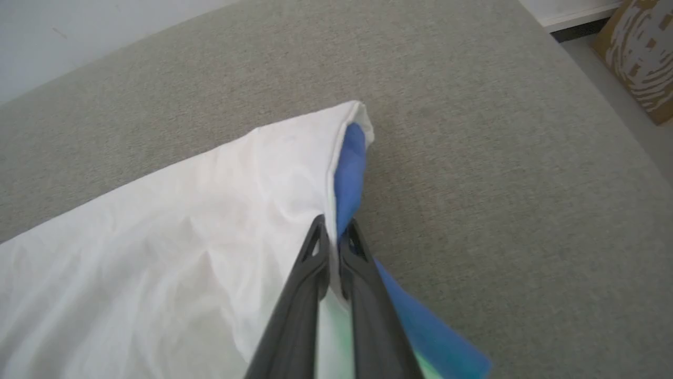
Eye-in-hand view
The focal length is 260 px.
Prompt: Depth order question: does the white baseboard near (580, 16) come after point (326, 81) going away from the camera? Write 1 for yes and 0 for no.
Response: 1

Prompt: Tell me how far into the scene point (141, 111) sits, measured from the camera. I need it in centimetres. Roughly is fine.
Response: 23 centimetres

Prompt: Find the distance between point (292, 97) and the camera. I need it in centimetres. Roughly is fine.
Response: 20 centimetres

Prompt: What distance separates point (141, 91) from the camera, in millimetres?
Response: 241 millimetres

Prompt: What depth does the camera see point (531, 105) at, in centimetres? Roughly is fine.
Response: 18 centimetres

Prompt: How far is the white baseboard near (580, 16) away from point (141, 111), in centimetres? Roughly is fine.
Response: 83 centimetres

